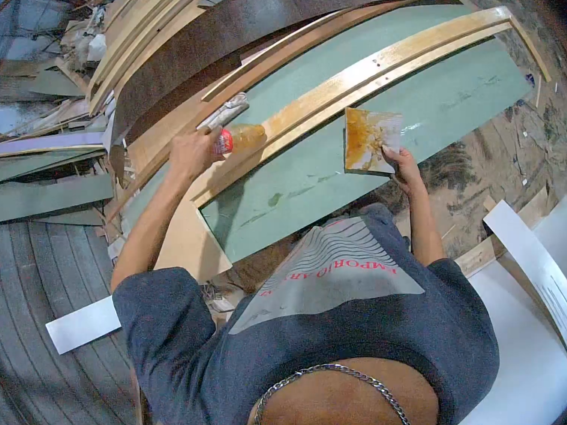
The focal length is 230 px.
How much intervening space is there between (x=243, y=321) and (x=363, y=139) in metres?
0.44

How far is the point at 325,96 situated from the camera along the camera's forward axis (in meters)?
0.51

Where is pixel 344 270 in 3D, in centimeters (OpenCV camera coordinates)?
(8.0, 7.4, 28.5)

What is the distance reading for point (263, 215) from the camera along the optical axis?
658mm

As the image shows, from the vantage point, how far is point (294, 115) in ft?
1.76

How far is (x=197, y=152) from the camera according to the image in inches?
15.40

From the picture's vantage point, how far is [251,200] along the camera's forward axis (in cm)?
66.8

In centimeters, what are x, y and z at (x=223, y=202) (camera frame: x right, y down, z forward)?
(-18.6, -3.2, 70.3)

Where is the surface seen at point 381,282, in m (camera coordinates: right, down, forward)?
(0.116, 0.080, 0.244)

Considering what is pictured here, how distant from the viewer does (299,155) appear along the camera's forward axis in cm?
60.3

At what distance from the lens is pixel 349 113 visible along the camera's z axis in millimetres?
471

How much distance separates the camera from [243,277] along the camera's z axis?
1622mm

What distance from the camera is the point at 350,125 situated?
0.48 meters

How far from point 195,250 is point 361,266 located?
577 mm

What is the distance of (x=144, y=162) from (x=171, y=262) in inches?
17.62
